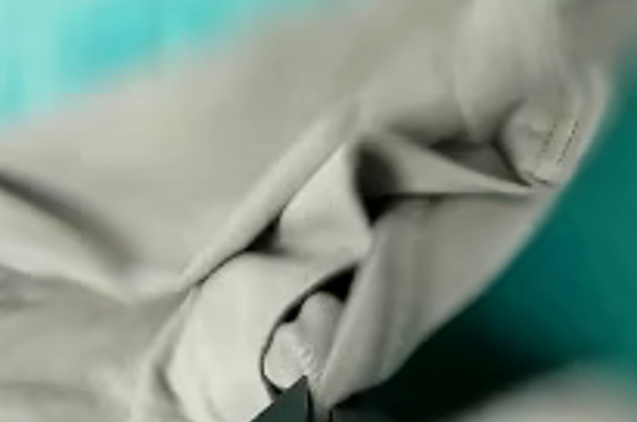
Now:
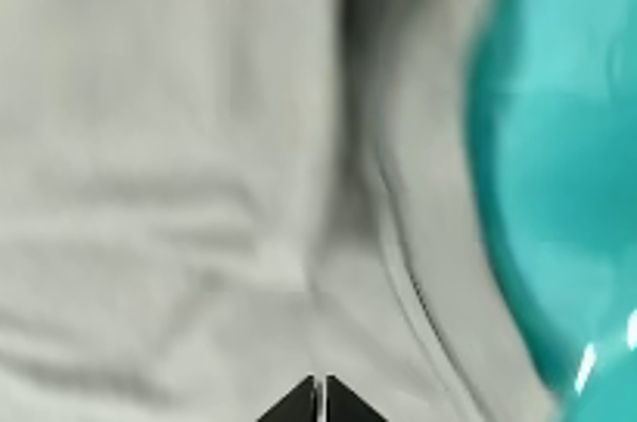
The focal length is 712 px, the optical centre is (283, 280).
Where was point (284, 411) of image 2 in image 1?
on the gripper
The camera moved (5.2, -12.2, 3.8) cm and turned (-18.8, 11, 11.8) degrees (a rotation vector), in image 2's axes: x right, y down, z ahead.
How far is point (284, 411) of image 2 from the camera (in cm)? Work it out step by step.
Same point in image 1: it moves with the camera, so can't triangulate
Depth by eye ≈ 14.0 cm
